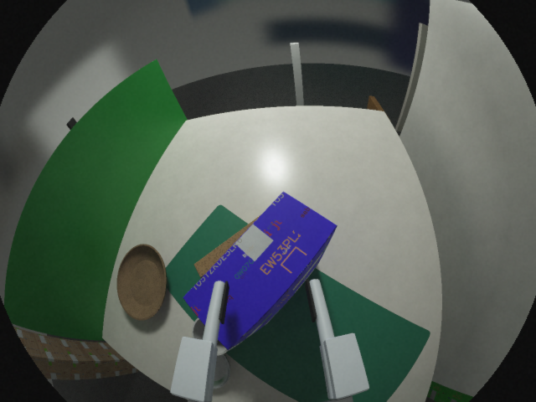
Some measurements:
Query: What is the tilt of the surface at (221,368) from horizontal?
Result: 1 deg
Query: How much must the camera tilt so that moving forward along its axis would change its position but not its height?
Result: 57 deg
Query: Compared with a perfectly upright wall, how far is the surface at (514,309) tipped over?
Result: 0 deg
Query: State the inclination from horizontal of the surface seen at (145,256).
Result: 22 deg
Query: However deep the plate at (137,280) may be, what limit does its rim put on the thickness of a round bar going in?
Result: 19 centimetres
